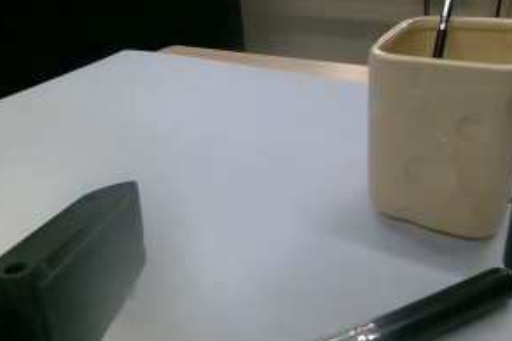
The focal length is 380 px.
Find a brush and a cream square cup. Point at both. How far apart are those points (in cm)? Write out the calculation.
Brush: pixel (392, 327), depth: about 17.1 cm
Cream square cup: pixel (455, 126), depth: about 18.5 cm
Gap in the image plane: about 9.9 cm
Depth gap = 18.5 - 17.1 = 1.4 cm
Distance = sqrt(gap in the image plane^2 + depth gap^2) = sqrt(9.9^2 + 1.4^2) = 10.0 cm
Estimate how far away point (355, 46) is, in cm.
154.5
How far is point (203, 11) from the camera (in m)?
1.270
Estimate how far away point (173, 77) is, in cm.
51.9
